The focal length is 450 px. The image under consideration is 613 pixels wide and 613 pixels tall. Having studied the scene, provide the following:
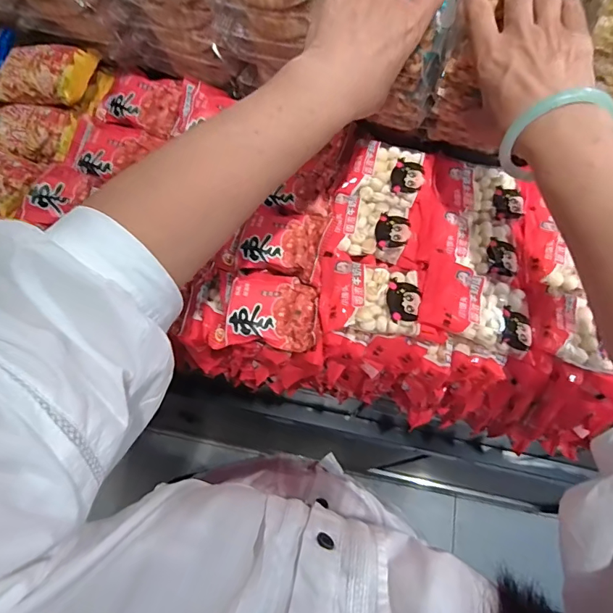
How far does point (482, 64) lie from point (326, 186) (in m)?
0.170

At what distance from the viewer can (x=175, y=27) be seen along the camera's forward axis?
1.340 ft

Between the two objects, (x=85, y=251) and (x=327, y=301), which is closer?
(x=85, y=251)

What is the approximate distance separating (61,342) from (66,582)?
10.2 centimetres

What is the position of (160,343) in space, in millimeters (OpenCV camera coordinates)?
(-80, 20, 244)

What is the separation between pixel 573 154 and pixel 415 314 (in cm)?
16.5

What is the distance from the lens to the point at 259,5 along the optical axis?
0.363 m

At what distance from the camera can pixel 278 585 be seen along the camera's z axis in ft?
0.724

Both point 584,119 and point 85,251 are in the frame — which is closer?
point 85,251

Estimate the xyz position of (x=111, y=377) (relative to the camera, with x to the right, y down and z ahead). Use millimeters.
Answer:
(-98, 36, 224)

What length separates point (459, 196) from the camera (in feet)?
1.499

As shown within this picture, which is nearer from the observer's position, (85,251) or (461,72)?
(85,251)

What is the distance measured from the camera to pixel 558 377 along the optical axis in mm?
400

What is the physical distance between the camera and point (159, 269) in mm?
258

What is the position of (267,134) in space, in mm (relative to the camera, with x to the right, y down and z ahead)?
(-24, -106, 276)

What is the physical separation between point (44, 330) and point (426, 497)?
140.5cm

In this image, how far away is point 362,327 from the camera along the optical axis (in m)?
0.385

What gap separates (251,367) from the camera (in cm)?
44.7

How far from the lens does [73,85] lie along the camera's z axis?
42.9 cm

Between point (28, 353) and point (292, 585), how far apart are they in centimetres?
17.2

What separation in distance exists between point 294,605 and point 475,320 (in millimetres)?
259

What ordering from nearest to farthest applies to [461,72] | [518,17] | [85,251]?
[85,251] → [518,17] → [461,72]

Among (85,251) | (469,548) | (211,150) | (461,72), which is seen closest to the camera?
(85,251)
